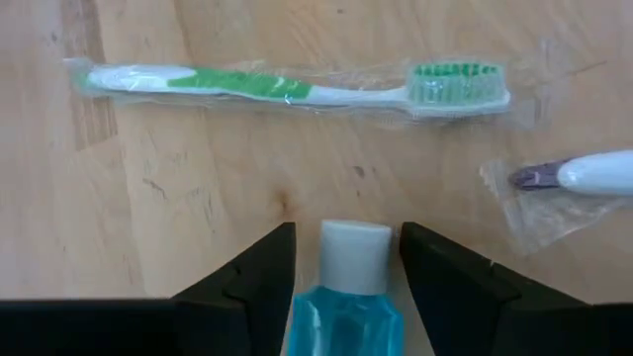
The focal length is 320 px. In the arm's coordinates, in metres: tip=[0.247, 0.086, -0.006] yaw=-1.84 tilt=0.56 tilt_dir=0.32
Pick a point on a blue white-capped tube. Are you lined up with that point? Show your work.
Blue white-capped tube: pixel (348, 287)
Spot straight below the gripper: (349, 234)
Gap right in the picture ≈ 0.003 m
Gap up in the picture ≈ -0.015 m
Picture right, in the arm's axes = (cos(yaw), sin(yaw)) = (cos(-1.84), sin(-1.84)) = (-0.266, -0.964)
Picture up, in the arm's axes = (-sin(yaw), cos(yaw)) = (0.964, -0.266)
Move = gap right × picture right + gap up × picture up = 0.003 × (-0.266, -0.964) + (-0.015) × (0.964, -0.266) = (-0.015, 0.001) m
Goal = tip + move = (0.247, 0.086) + (-0.015, 0.001) = (0.232, 0.087) m
Length of the move = √((-0.015)² + 0.001²) = 0.015 m
Lined up (within 0.02 m)? 0.015 < 0.02, so yes
